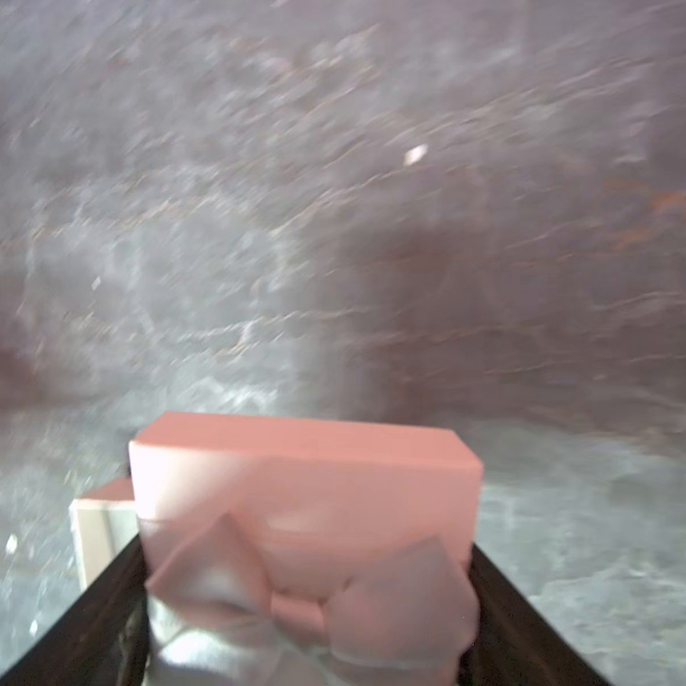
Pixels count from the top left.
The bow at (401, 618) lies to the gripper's right.
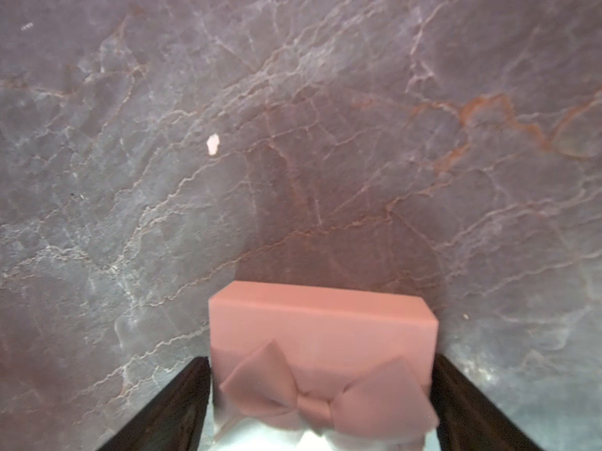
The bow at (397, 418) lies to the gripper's right.
